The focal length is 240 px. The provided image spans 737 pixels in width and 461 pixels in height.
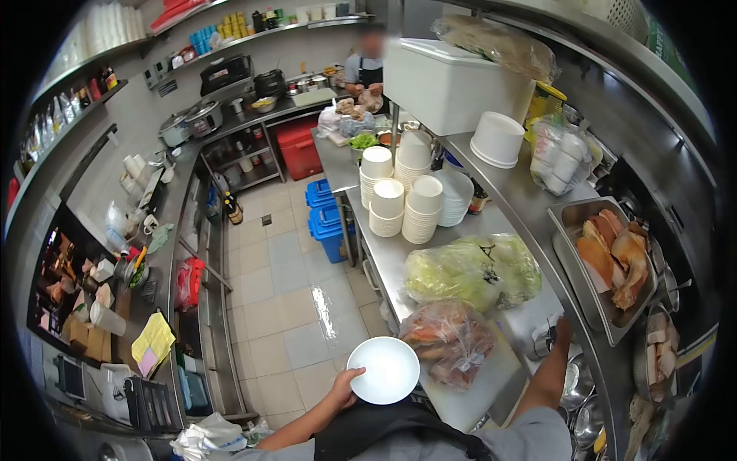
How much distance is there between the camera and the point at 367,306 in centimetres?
160.7

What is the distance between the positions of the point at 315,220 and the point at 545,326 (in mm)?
1415

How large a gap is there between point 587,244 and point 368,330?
1454mm

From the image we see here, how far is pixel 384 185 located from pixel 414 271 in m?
0.32

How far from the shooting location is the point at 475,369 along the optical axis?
0.58 m

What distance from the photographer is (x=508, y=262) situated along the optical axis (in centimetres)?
75.1

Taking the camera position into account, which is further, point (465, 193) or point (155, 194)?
point (155, 194)

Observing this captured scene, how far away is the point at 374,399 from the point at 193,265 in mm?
1365

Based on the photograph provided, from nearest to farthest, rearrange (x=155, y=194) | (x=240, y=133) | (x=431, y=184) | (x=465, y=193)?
(x=431, y=184) < (x=465, y=193) < (x=155, y=194) < (x=240, y=133)

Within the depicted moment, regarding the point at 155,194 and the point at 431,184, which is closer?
the point at 431,184

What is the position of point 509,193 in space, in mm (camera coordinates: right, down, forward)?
(333, -109, 481)

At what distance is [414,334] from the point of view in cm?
62.5

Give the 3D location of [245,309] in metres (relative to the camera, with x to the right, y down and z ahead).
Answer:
(-0.974, 0.551, 1.628)

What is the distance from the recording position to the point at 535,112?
461 millimetres

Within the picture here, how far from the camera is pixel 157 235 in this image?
0.99 m

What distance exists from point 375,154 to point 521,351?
0.91 metres

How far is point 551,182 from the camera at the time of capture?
391 millimetres

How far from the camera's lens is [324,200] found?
1625 mm

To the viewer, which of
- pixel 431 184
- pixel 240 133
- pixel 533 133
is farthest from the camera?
pixel 240 133

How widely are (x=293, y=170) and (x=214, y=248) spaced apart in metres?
1.08

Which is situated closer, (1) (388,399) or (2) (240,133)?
(1) (388,399)

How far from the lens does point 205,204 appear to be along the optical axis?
1.72 metres

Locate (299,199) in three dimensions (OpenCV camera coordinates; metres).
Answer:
(-0.672, -0.388, 2.215)
